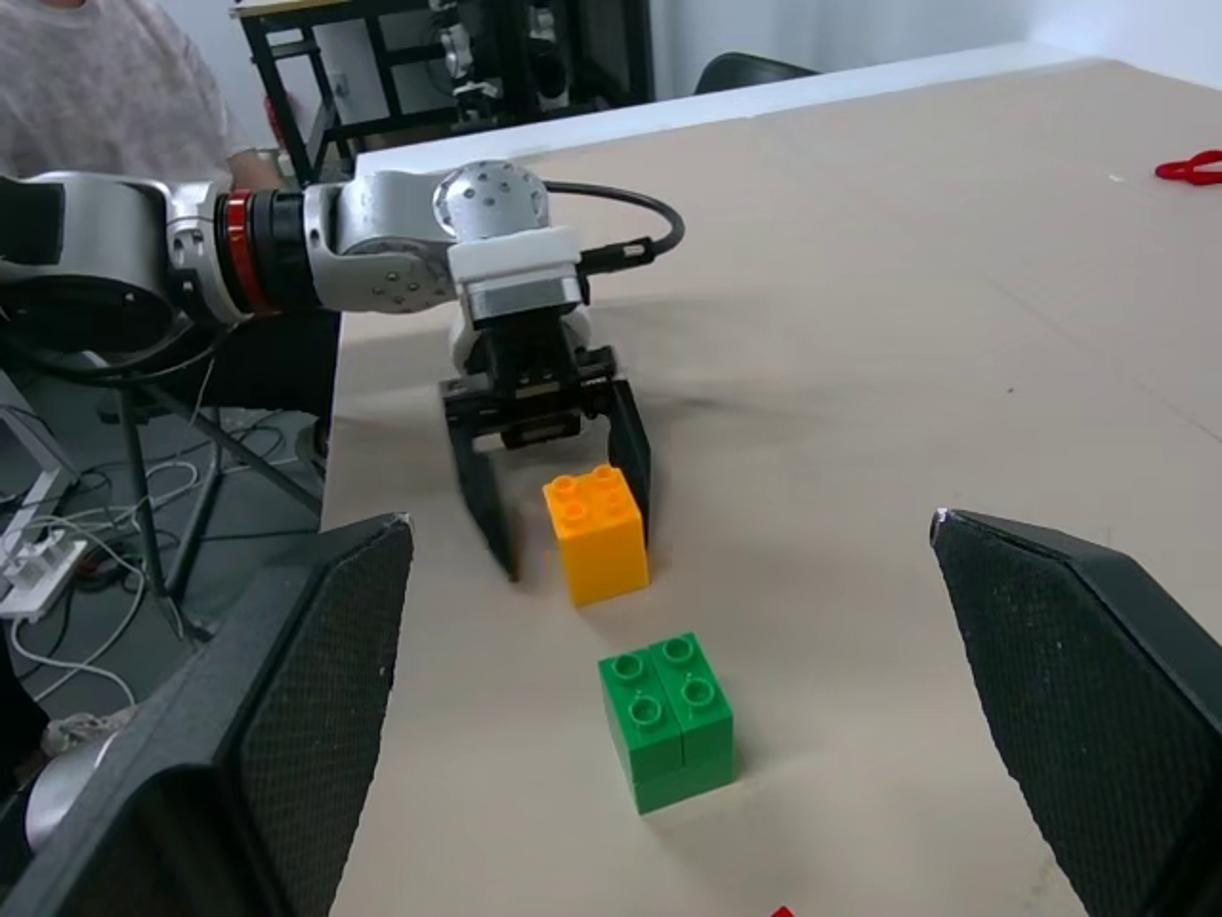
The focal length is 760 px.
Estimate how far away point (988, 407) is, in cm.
34.4
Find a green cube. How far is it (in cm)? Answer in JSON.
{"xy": [667, 723], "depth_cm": 20.0}
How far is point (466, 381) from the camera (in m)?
0.329
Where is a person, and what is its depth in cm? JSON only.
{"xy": [115, 79], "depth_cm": 93.1}
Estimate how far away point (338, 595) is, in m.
0.075
